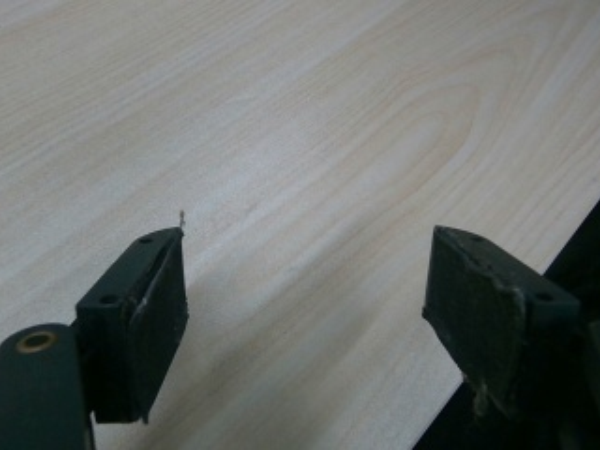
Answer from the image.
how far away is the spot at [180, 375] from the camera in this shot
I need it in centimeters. approx. 11cm
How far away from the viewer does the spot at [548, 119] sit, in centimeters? approx. 17cm
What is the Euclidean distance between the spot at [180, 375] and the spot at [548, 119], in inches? approx. 7in
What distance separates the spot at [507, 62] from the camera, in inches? approx. 7in
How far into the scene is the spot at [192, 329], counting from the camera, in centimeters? approx. 11cm
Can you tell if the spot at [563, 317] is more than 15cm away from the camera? no
